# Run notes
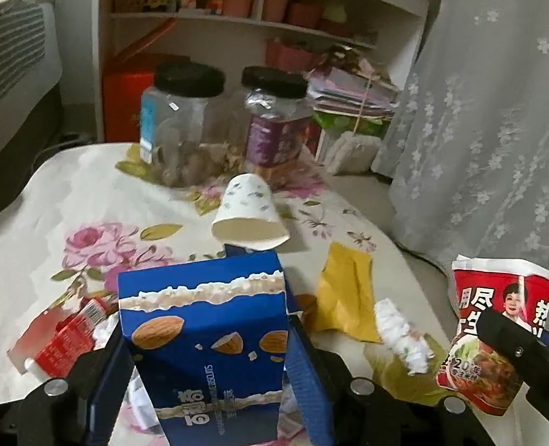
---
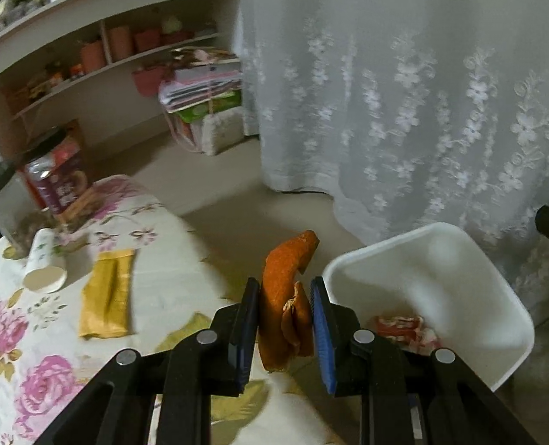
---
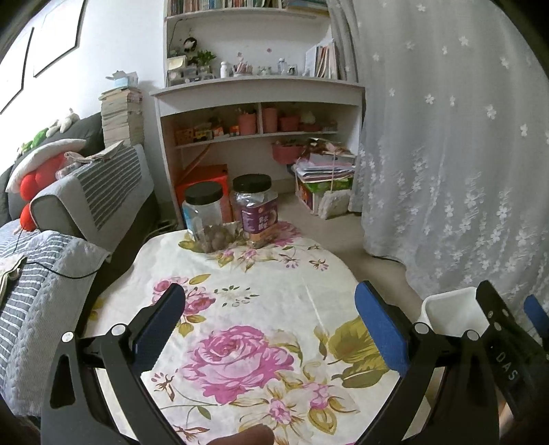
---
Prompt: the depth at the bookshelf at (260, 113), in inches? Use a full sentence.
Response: The camera depth at the bookshelf at (260, 113) is 41.0 inches.

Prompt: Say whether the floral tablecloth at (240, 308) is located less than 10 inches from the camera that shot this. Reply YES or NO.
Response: NO

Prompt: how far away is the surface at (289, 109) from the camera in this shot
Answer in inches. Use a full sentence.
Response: The camera is separated from the surface at (289, 109) by 45.4 inches.

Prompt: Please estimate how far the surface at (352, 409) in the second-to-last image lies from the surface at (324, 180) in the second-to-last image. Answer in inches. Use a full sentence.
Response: The distance from the surface at (352, 409) in the second-to-last image to the surface at (324, 180) in the second-to-last image is 22.0 inches.

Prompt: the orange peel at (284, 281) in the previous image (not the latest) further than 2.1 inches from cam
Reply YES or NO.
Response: YES

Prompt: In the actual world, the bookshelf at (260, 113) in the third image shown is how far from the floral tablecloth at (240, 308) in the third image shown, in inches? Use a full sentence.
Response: Taking depth into account, the bookshelf at (260, 113) in the third image shown and the floral tablecloth at (240, 308) in the third image shown are 40.3 inches apart.

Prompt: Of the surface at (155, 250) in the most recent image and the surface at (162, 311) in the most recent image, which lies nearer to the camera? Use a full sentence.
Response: The surface at (155, 250) in the most recent image and the surface at (162, 311) in the most recent image differ in depth, and the closer of them is the surface at (162, 311) in the most recent image.

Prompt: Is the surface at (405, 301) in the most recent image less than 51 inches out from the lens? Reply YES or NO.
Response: YES

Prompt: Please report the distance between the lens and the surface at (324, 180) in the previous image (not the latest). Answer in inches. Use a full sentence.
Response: The surface at (324, 180) in the previous image (not the latest) is at a depth of 28.2 inches.

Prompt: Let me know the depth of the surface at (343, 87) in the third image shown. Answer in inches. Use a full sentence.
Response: The camera is separated from the surface at (343, 87) in the third image shown by 32.6 inches.

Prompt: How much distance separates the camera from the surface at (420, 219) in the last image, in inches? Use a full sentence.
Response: The depth of the surface at (420, 219) in the last image is 24.5 inches.

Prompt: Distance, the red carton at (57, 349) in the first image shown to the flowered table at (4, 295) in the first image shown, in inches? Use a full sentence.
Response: Measured point to point, the red carton at (57, 349) in the first image shown and the flowered table at (4, 295) in the first image shown are 4.8 inches apart.

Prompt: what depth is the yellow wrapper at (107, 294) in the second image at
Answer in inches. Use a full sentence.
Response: Relative to the camera, the yellow wrapper at (107, 294) in the second image sits at a depth of 10.6 inches.

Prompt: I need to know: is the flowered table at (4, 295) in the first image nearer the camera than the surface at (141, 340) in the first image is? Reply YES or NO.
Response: NO

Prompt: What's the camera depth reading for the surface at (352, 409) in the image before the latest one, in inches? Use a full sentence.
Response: Along the camera's viewing axis, the surface at (352, 409) in the image before the latest one is 14.5 inches out.

